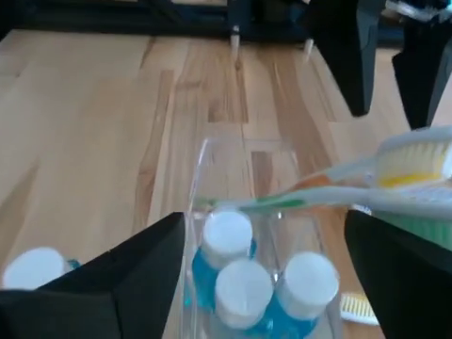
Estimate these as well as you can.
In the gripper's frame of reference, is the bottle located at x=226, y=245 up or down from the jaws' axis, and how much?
down: 1.9 centimetres
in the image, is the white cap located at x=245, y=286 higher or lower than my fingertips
lower
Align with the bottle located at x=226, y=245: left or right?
left
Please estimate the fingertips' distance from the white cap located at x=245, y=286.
about 3.0 centimetres
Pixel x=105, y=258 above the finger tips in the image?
no
